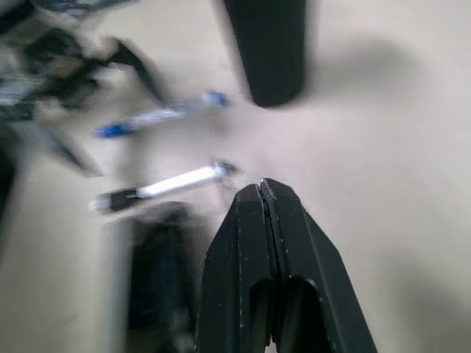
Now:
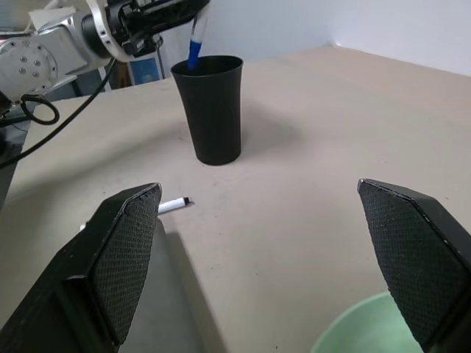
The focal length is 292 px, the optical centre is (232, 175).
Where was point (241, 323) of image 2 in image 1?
out of view
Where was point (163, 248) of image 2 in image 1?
[194, 245]
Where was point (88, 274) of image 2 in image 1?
on the gripper
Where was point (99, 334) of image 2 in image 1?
on the gripper
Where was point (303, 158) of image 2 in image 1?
[406, 98]
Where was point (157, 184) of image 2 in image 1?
on the gripper
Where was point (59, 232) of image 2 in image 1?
[78, 203]
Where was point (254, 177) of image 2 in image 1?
[326, 131]
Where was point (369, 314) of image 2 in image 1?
out of view
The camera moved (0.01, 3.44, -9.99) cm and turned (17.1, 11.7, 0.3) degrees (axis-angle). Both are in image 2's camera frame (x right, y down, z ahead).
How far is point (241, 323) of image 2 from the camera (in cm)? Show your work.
Same point in image 1: out of view, so can't triangulate
Depth by eye ≈ 20.1 cm
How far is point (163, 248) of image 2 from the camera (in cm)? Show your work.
Same point in image 1: (194, 245)
Lens distortion: small
With the camera's turn undone = (194, 245) rotated by (-17.1, -11.7, -0.3) degrees = (121, 355)
Parallax in y = 355 − 248 = 107 px
Pixels from centre = 355 − 175 = 180 px
Depth = (focal length × move down − pixels from centre × move ahead) / parallax = (292 × 3.44 − 180 × (-9.99)) / 107 = (1004.48 − (-1798.2)) / 107 = 2802.68 / 107 = 26.2 cm
